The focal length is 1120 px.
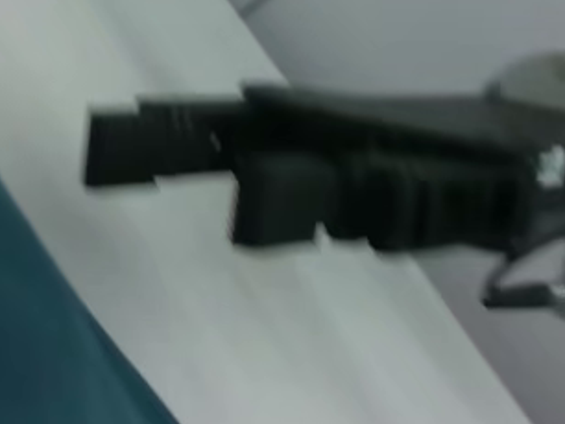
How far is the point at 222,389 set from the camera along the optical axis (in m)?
0.421

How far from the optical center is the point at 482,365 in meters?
0.752

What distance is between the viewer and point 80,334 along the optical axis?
1.106 feet

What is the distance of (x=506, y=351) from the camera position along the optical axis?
0.810 meters

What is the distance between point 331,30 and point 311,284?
0.280 metres

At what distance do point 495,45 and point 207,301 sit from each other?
389 mm

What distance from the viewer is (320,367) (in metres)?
0.515

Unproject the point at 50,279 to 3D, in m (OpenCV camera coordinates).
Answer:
(-0.070, 0.021, 0.338)

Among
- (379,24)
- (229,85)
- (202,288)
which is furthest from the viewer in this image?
(379,24)

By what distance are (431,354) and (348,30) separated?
0.248m

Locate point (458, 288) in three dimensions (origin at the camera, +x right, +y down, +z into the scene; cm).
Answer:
(12.2, 5.3, 80.4)

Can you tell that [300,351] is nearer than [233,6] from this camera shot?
Yes

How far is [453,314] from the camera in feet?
2.508

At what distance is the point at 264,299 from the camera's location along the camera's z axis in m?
0.507

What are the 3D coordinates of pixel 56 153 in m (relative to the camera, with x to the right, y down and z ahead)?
(-0.086, -0.022, 0.420)

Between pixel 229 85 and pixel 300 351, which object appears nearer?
pixel 300 351

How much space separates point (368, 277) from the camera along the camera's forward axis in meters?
0.659

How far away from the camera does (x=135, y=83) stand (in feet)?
1.745

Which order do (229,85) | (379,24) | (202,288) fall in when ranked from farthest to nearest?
(379,24), (229,85), (202,288)

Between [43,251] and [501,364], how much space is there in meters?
0.526

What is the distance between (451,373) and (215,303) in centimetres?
26.0

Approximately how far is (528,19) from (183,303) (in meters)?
0.415

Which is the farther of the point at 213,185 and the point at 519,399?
the point at 519,399
